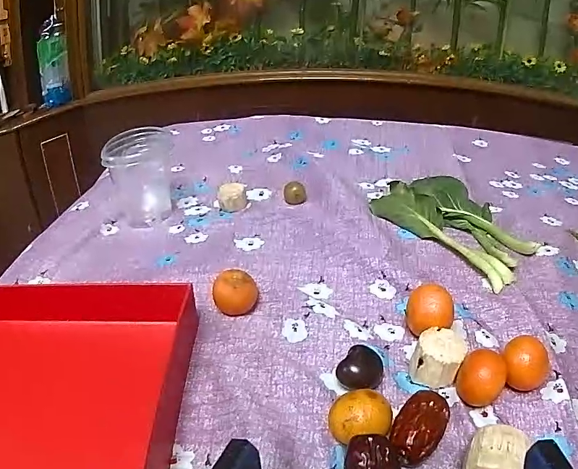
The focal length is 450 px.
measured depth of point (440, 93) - 1.28 m
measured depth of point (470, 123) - 1.32 m
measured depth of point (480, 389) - 0.22 m
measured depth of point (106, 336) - 0.30 m
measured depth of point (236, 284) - 0.31 m
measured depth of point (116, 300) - 0.30 m
